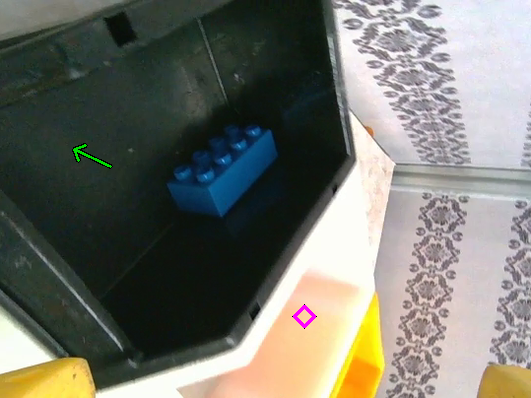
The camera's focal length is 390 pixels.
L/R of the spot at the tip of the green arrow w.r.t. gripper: left
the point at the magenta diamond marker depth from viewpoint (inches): 11.9
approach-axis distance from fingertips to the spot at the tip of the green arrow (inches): 3.7
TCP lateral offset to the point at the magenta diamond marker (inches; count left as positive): -0.6
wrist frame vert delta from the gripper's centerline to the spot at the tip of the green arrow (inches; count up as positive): 1.4
